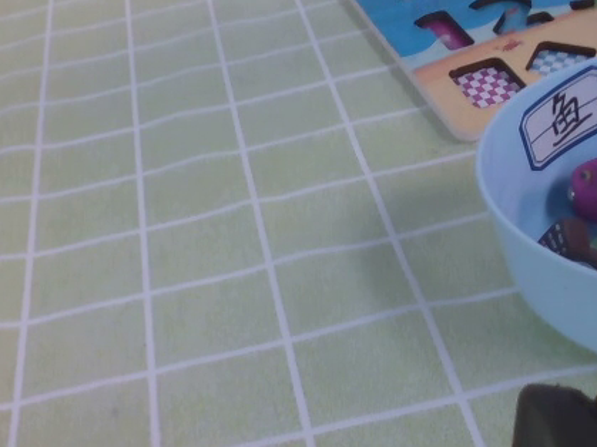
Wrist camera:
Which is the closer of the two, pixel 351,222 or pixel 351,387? pixel 351,387
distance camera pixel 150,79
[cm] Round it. around 50 cm
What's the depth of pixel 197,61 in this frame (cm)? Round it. around 51 cm
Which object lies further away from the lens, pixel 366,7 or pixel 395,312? pixel 366,7
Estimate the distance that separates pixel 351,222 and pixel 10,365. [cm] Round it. around 15 cm
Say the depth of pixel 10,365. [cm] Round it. around 35 cm
